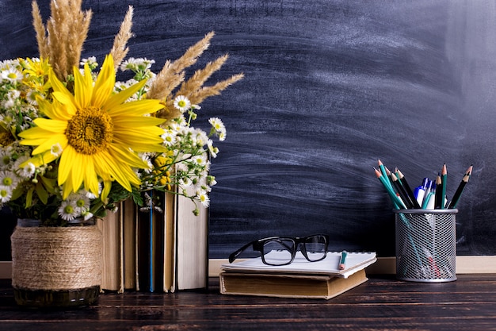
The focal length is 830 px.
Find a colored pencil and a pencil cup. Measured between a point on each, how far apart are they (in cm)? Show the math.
Colored pencil: at (460, 188), depth ≈ 115.7 cm
Pencil cup: at (425, 245), depth ≈ 112.4 cm
Offset in the image plane ≈ 9.4 cm
Depth offset = 115.7 - 112.4 = 3.3 cm
Total distance = √(offset in the image plane² + depth offset²) = √(9.4² + 3.3²) = 10.0 cm
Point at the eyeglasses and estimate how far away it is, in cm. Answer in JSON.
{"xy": [288, 248], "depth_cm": 109.3}
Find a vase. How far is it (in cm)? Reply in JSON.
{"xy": [56, 264], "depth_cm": 93.1}
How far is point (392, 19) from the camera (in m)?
1.256
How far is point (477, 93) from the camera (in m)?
1.259
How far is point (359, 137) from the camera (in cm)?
124.0
